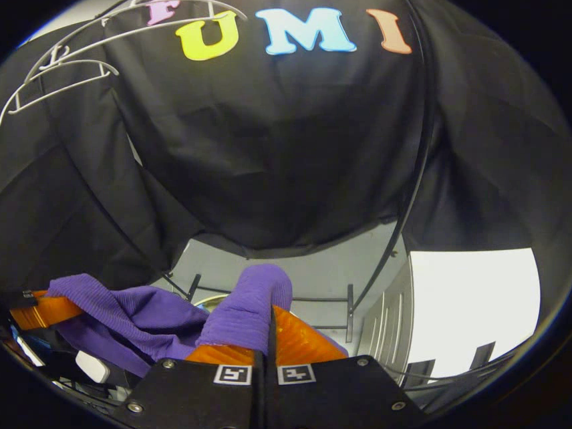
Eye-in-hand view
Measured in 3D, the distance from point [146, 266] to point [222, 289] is 479 mm.
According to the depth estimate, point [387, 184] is 1042 mm from the camera.
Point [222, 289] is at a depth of 983 mm.
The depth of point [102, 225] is 785 mm.
